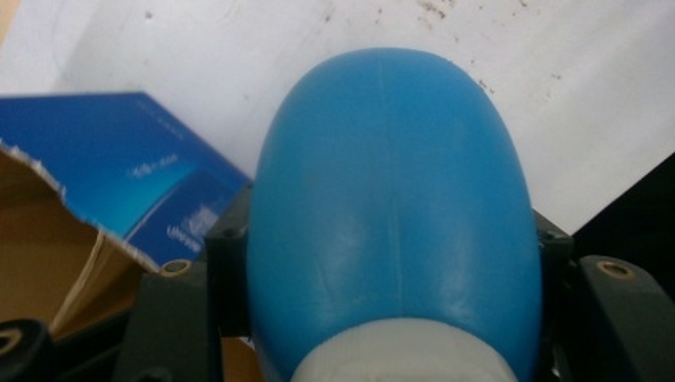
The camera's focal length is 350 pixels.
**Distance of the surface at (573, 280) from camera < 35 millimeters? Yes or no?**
No.

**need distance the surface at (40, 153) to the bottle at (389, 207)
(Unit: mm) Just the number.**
202

